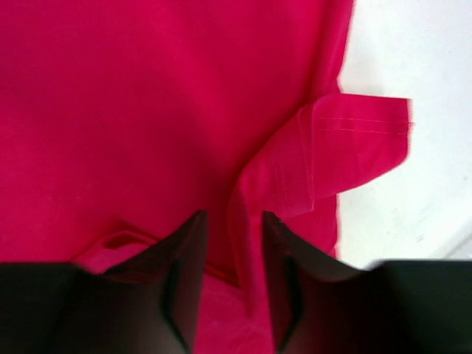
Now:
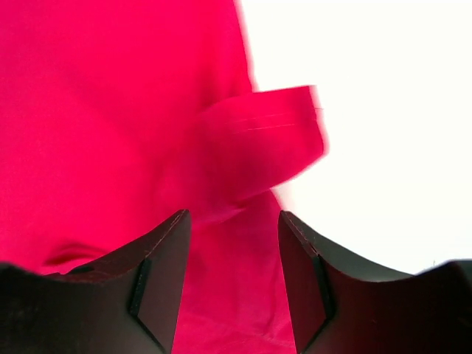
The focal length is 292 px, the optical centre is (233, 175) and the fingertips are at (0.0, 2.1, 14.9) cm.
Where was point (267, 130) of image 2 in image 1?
[359, 133]
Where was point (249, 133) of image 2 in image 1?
[341, 133]
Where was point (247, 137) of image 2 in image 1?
[337, 137]
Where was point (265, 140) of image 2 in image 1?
[355, 142]
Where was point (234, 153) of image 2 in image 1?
[319, 150]
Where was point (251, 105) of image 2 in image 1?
[346, 105]
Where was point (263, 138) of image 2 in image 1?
[353, 140]
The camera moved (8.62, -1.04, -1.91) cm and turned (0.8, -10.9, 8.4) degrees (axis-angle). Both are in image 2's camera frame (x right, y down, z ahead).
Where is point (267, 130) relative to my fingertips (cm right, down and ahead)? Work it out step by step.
Match in image 1: (359, 133)
Lens distortion: small
With the camera's turn undone = (359, 133) rotated by (-0.8, 10.9, -8.4) degrees = (423, 109)
Disparity in x = 423 − 267 = 156 px
Pixels from centre = 423 − 233 = 190 px
Depth = (focal length × move right − pixels from centre × move ahead) / disparity = (292 × 8.62 − 190 × (-1.91)) / 156 = (2517.04 − (-362.9)) / 156 = 2879.94 / 156 = 18.5 cm
Right of the camera = (x − centre x) × depth / focal length = (267 − 233) × 18.5 / 292 = 2.2 cm
Down from the camera = (y − centre y) × depth / focal length = (130 − 175) × 18.5 / 292 = -2.9 cm
Offset = (right, down, depth) − fingertips = (2.2, -2.9, 18.5) − (0.0, 2.1, 14.9) = (2.2, -5.0, 3.6) cm
Between the fingers? no
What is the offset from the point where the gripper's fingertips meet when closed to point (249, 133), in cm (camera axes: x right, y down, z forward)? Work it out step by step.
Match in image 1: (341, 133)
Lens distortion: small
With the camera's turn undone = (341, 133) rotated by (-0.8, 10.9, -8.4) degrees = (401, 112)
Disparity in x = 401 − 249 = 152 px
Pixels from centre = 401 − 233 = 168 px
Depth = (focal length × move right − pixels from centre × move ahead) / disparity = (292 × 8.62 − 168 × (-1.91)) / 152 = (2517.04 − (-320.88)) / 152 = 2837.92 / 152 = 18.7 cm
Right of the camera = (x − centre x) × depth / focal length = (249 − 233) × 18.7 / 292 = 1.0 cm
Down from the camera = (y − centre y) × depth / focal length = (133 − 175) × 18.7 / 292 = -2.7 cm
Offset = (right, down, depth) − fingertips = (1.0, -2.7, 18.7) − (0.0, 2.1, 14.9) = (1.0, -4.8, 3.8) cm
Between the fingers? no
